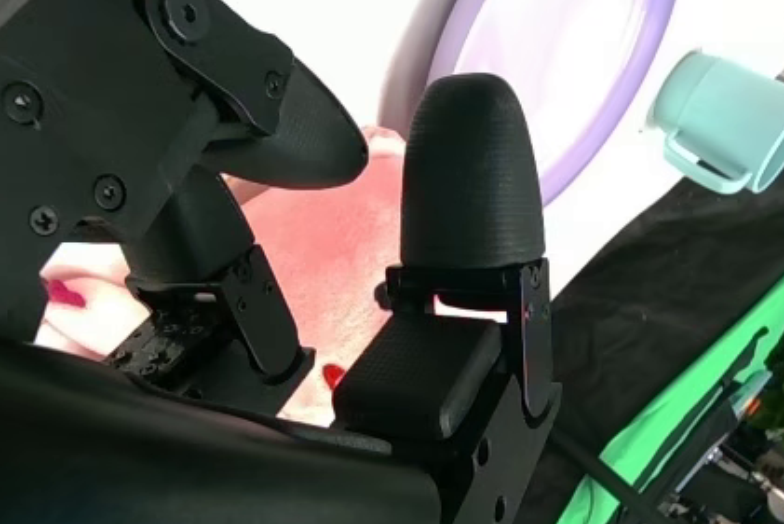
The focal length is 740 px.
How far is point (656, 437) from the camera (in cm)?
97.9
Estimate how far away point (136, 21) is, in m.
0.08
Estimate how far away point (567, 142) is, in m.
0.45
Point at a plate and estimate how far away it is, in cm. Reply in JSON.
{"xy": [576, 4], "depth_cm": 36.7}
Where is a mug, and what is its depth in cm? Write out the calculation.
Pixel: (725, 118)
Endpoints: (698, 182), (753, 71)
Apparent size = √((753 - 698)² + (182 - 71)²) = 124 px
True size ≈ 8.6 cm
Distance = focal length × true size / apparent size = 740 × 8.6 / 124 = 51.3 cm
